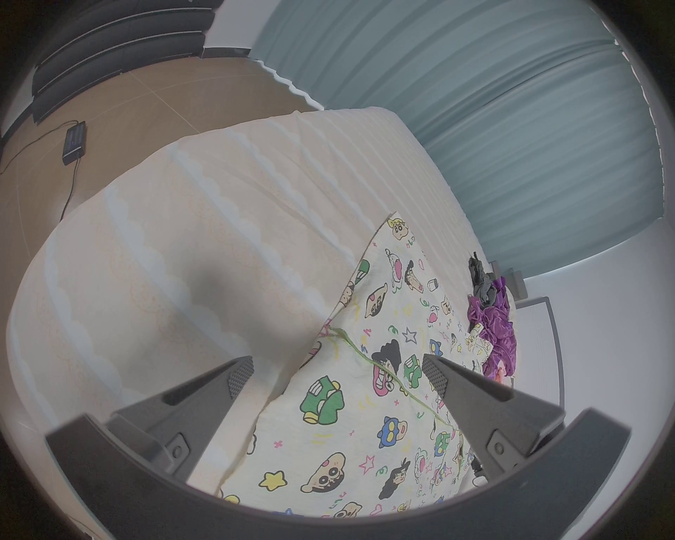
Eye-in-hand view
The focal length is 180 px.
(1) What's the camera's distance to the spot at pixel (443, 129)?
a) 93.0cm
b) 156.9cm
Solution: a
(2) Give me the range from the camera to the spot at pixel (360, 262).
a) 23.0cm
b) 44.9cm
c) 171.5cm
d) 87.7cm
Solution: a
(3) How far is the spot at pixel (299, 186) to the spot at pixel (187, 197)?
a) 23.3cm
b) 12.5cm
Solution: b
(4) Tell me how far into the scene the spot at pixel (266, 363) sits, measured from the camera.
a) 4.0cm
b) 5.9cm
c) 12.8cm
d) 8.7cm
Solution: c
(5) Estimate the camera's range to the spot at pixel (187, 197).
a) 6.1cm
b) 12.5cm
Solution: b
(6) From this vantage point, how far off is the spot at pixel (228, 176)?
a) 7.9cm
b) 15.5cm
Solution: b
